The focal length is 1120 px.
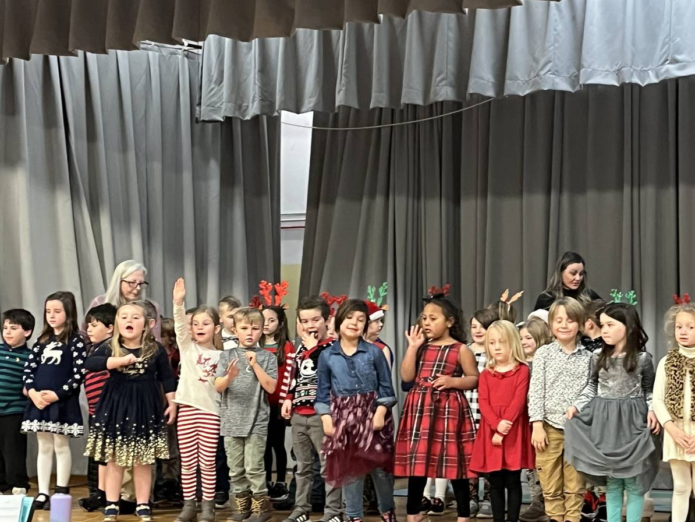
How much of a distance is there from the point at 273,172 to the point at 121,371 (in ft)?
14.6

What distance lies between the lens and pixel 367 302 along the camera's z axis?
592 cm

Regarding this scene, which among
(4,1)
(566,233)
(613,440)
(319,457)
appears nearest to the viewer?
(613,440)

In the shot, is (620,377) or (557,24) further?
(557,24)

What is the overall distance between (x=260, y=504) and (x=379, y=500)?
69 cm

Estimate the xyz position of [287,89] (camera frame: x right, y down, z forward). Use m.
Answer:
(-0.45, -1.31, 8.59)

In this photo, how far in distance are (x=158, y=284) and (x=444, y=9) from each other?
175 inches

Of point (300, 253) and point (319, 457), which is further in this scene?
point (300, 253)

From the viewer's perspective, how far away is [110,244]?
8.79 m

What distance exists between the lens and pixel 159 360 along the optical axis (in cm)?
609

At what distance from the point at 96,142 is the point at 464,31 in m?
2.99

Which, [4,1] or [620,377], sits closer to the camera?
[620,377]

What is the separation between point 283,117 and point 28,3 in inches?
139

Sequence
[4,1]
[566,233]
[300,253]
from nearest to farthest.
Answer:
1. [4,1]
2. [566,233]
3. [300,253]

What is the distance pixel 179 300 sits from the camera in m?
5.71

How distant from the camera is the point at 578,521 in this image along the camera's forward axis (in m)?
5.10

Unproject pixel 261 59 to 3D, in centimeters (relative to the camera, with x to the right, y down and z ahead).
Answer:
(-66, -156, 873)

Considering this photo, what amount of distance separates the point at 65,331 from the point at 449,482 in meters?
2.44

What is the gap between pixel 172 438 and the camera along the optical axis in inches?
253

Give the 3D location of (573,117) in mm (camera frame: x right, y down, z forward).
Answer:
(1709, -1082, 8365)

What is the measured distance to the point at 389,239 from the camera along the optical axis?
9.18 m

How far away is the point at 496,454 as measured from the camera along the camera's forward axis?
5.17 m

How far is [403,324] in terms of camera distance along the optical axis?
917 centimetres
